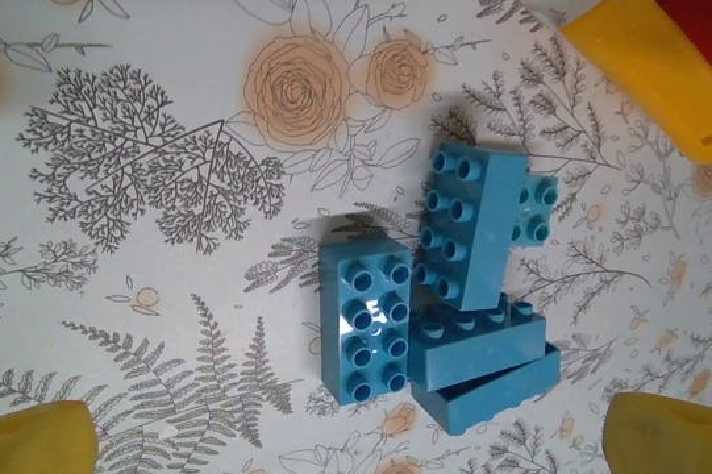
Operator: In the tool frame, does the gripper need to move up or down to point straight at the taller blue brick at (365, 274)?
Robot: Down.
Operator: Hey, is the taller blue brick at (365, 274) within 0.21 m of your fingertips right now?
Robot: Yes.
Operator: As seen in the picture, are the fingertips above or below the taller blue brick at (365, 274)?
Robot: Below.
